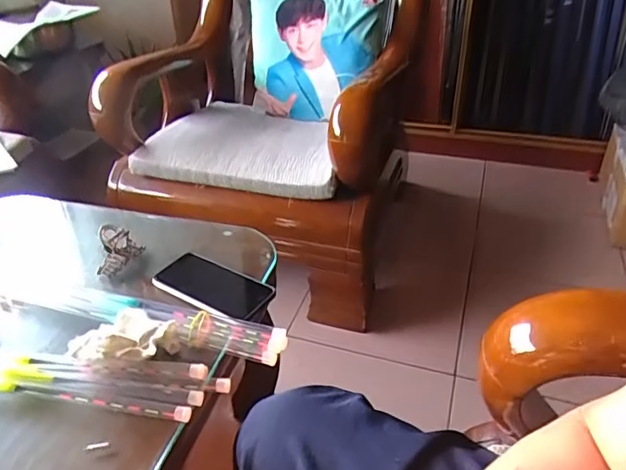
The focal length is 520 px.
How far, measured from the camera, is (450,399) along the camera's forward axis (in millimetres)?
1162

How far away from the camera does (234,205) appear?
1260 mm

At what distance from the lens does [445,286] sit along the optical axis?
4.968ft

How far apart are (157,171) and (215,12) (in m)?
0.724

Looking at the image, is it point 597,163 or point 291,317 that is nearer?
point 291,317

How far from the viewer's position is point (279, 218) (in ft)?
4.054

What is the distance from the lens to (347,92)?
1141 mm

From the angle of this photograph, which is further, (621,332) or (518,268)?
(518,268)

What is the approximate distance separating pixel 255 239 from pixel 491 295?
0.997 meters

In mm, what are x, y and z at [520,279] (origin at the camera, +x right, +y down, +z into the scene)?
(621, 134, 1558)

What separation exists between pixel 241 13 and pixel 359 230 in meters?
1.310

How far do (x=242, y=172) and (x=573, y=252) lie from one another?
106.7 cm

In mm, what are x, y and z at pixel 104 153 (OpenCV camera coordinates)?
(-560, -218, 1376)

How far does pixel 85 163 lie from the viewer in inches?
54.34

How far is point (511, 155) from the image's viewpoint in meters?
1.931

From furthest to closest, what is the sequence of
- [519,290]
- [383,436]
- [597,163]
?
[597,163], [519,290], [383,436]

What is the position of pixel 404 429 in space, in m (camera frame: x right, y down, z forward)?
(0.087, 0.184, 0.492)

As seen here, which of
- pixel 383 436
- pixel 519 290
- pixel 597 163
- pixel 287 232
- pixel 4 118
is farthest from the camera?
pixel 597 163

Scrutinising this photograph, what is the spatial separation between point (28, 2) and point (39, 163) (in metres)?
0.982

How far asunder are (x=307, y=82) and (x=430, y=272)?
636mm

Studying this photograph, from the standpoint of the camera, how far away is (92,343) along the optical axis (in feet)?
1.795

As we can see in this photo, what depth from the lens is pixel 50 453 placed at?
51.1cm
